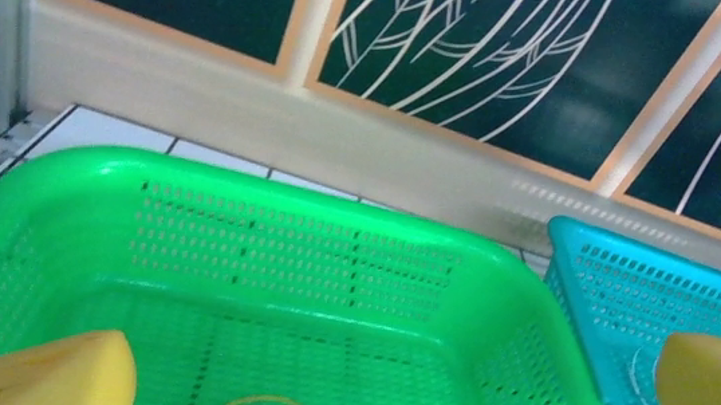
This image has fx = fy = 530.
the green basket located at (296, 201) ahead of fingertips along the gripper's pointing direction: 25.8 centimeters.
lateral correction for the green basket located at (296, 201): Left.
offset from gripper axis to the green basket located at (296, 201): Left: 6.6 centimeters and down: 11.8 centimeters.
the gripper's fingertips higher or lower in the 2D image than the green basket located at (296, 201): Lower.
